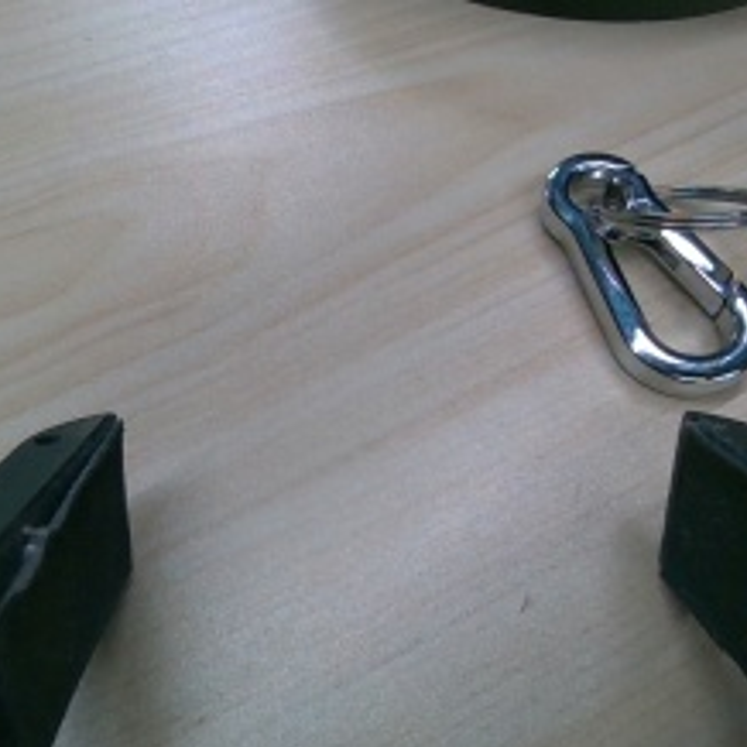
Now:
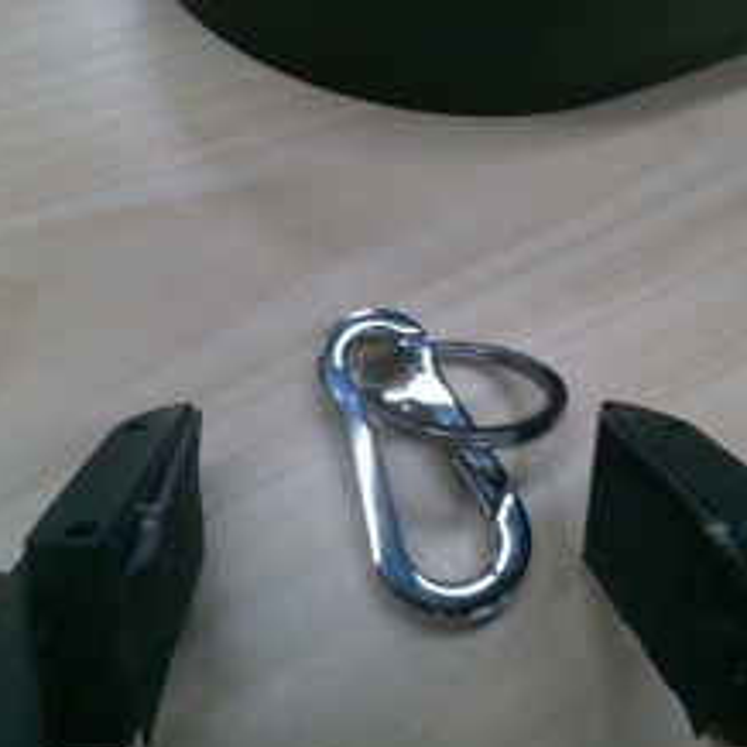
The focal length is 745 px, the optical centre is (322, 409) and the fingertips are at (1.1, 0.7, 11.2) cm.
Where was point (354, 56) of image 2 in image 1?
out of view
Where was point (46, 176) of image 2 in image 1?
[265, 80]
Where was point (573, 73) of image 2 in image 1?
out of view
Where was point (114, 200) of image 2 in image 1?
[327, 96]
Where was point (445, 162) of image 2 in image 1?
[612, 56]
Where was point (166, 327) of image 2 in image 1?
[395, 186]
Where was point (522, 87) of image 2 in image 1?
out of view
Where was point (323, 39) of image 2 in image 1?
out of view
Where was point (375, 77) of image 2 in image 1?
out of view
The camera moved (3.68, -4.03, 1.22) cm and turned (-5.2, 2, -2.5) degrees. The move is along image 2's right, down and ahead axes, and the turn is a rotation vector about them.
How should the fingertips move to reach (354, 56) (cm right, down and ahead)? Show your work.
Match in image 1: out of view, so can't triangulate
Estimated depth ~ 13.8 cm
Right of the camera = (x - centre x) * depth / focal length = (354 - 322) * 13.8 / 745 = 0.6 cm
Down from the camera = (y - centre y) * depth / focal length = (56 - 409) * 13.8 / 745 = -6.5 cm
Offset = (right, down, depth) - fingertips = (0.6, -6.5, 13.8) - (1.1, 0.7, 11.2) = (-0.5, -7.2, 2.6) cm
If I closed now, would that point be between the fingertips? no
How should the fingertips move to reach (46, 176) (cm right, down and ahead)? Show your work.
Match in image 1: (265, 80)
Lens distortion: small
Corrected for the turn = (265, 80) rotated by (5.2, -2, 2.5) degrees = (252, -8)
Shift in x = 252 - 46 = 206 px
Pixels from centre = 252 - 322 = -70 px
Depth = (focal length * move right - pixels from centre * move ahead) / shift = (745 * 3.68 - (-70) * 1.22) / 206 = (2741.6 - (-85.4)) / 206 = 2827 / 206 = 13.7 cm
Right of the camera = (x - centre x) * depth / focal length = (46 - 322) * 13.7 / 745 = -5.1 cm
Down from the camera = (y - centre y) * depth / focal length = (176 - 409) * 13.7 / 745 = -4.3 cm
Offset = (right, down, depth) - fingertips = (-5.1, -4.3, 13.7) - (1.1, 0.7, 11.2) = (-6.2, -5.0, 2.5) cm
If I closed now, would that point be between the fingertips? no
